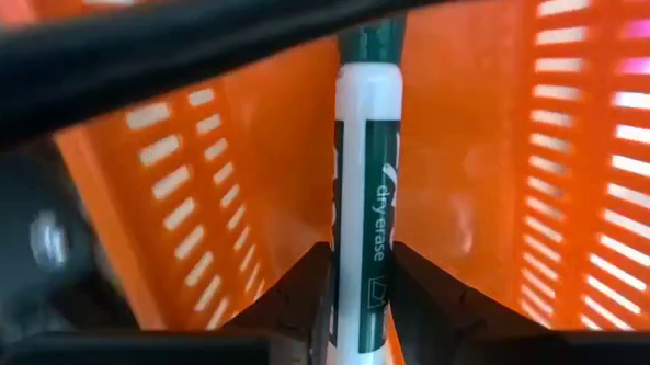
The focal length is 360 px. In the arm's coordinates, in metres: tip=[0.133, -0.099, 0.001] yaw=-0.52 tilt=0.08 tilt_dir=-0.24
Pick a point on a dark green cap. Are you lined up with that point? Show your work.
Dark green cap: at (372, 41)
Where the gripper would land: (361, 260)
Offset right in the picture ~ 0.000 m
Offset up in the picture ~ 0.061 m
Picture right, in the arm's axes = (cos(yaw), sin(yaw)) = (cos(-0.52), sin(-0.52)) = (0.868, -0.497)
Picture up, in the arm's axes = (-sin(yaw), cos(yaw)) = (0.497, 0.868)
Move = offset right * picture right + offset up * picture up = 0.000 * (0.868, -0.497) + 0.061 * (0.497, 0.868) = (0.030, 0.053) m
New position = tip + move = (0.133, -0.099) + (0.030, 0.053) = (0.163, -0.046) m
Length of the move = sqrt(0.030**2 + 0.053**2) = 0.061 m
Lined up (within 0.02 m)? 0.061 >= 0.02, so no
